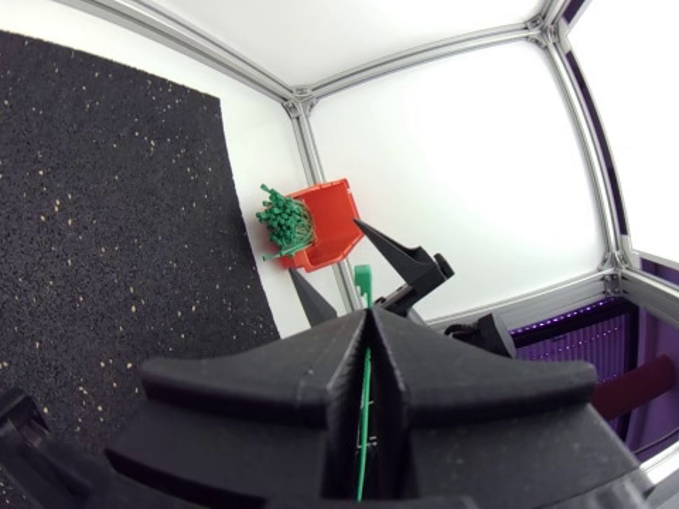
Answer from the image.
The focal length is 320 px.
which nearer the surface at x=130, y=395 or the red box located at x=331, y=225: surface at x=130, y=395
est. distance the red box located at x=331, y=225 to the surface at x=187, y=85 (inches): 17.4
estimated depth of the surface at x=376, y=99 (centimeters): 78.6
